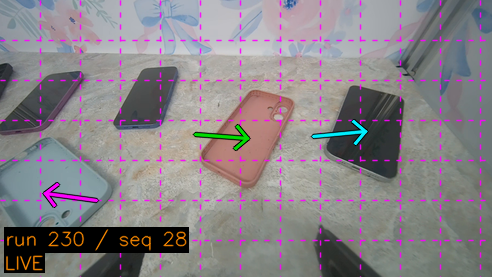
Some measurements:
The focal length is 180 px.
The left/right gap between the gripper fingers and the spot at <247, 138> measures 2.5 centimeters right.
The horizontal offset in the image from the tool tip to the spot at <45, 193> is 20.8 centimeters left.
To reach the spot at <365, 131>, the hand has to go right.
